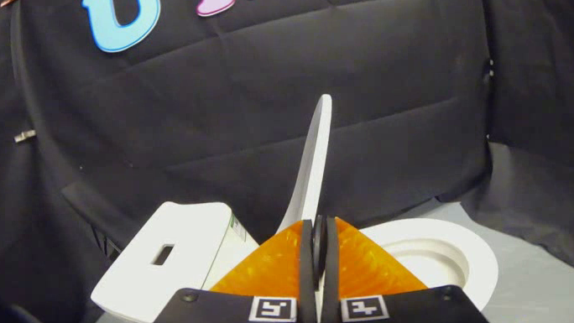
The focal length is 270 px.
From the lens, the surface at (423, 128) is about 77.8 cm away.
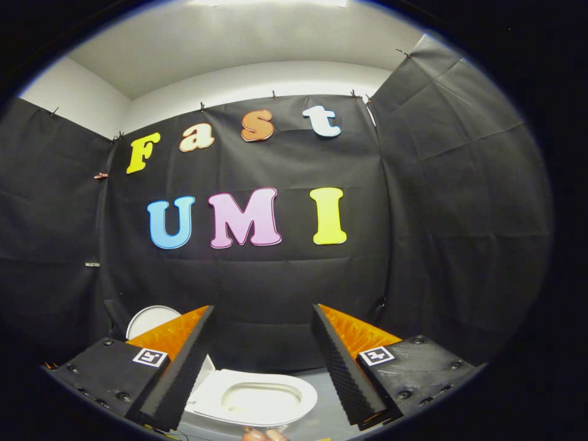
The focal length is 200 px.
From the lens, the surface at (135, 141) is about 106.1 cm away.
